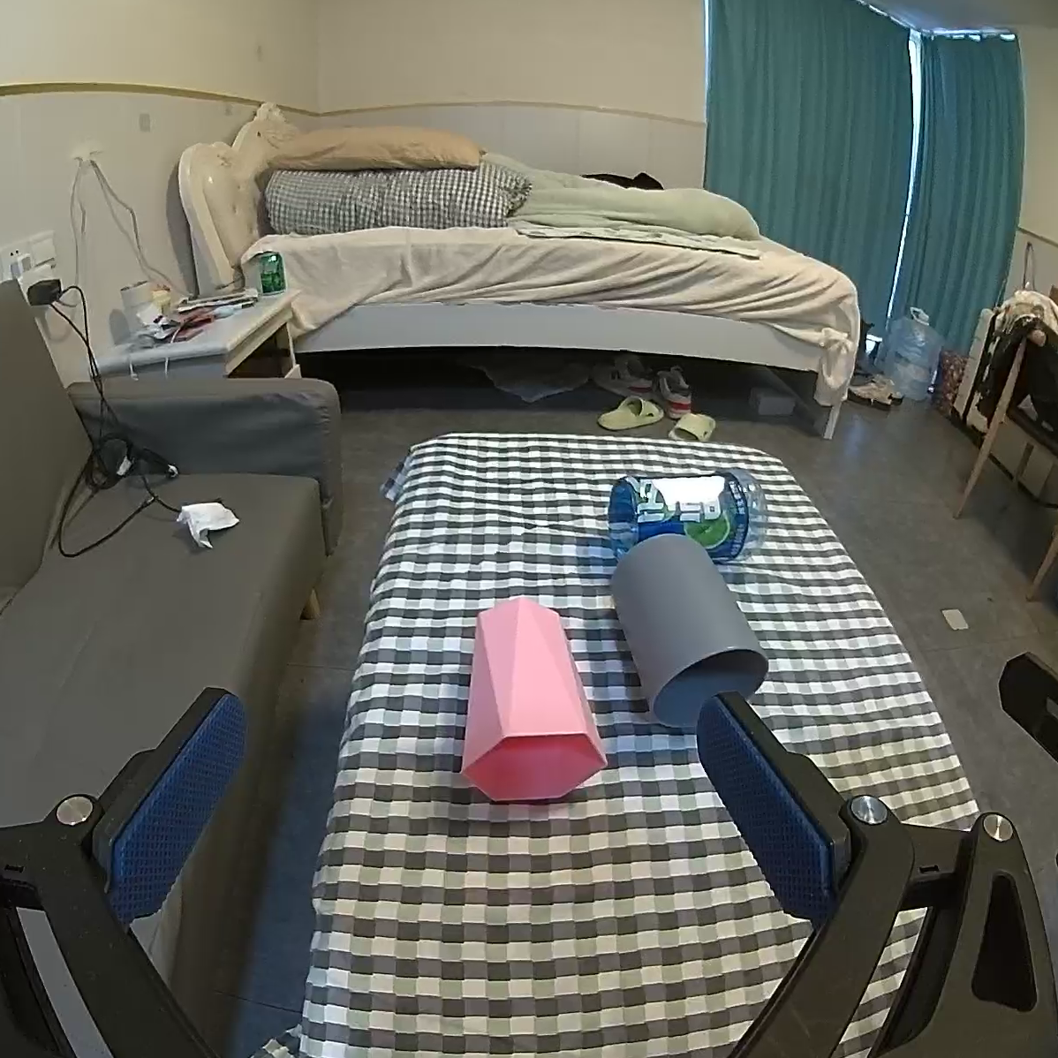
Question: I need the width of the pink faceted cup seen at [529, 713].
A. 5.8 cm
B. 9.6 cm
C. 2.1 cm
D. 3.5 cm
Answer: A. 5.8 cm

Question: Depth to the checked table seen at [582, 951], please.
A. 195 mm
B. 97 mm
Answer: A. 195 mm

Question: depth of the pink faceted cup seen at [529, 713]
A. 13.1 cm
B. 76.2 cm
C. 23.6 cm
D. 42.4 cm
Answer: C. 23.6 cm

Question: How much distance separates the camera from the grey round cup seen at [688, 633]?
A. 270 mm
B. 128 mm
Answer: A. 270 mm

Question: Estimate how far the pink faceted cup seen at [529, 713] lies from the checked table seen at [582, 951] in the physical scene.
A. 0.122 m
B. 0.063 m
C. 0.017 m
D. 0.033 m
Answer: A. 0.122 m

